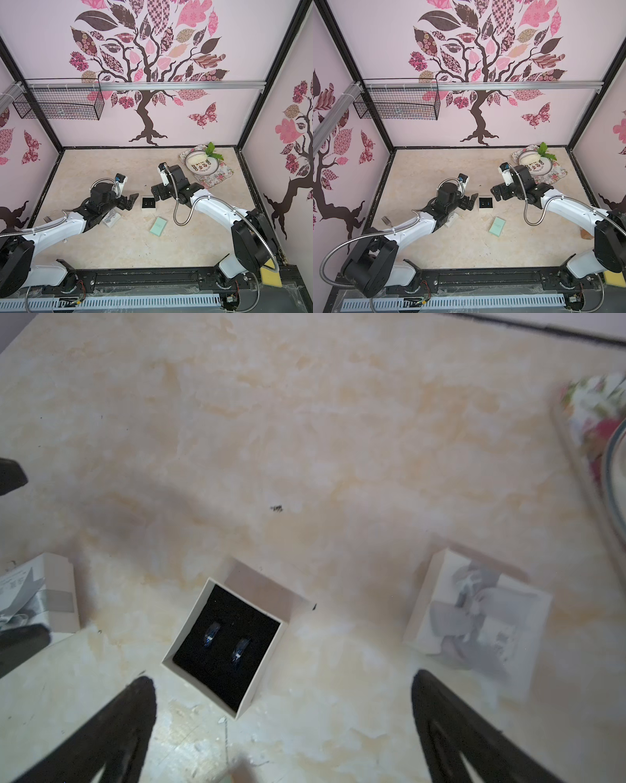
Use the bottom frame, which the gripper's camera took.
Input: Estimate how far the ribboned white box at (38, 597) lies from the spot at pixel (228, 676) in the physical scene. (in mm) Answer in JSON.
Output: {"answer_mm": 183}
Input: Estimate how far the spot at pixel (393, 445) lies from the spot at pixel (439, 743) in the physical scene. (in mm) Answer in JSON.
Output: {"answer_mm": 249}
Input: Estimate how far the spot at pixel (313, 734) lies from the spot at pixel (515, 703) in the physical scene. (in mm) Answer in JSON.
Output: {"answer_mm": 152}
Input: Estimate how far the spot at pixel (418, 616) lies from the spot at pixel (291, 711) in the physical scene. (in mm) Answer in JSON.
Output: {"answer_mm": 125}
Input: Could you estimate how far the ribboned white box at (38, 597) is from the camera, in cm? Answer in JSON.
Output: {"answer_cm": 20.7}
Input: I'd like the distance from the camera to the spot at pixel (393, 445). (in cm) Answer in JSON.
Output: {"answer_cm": 28.0}
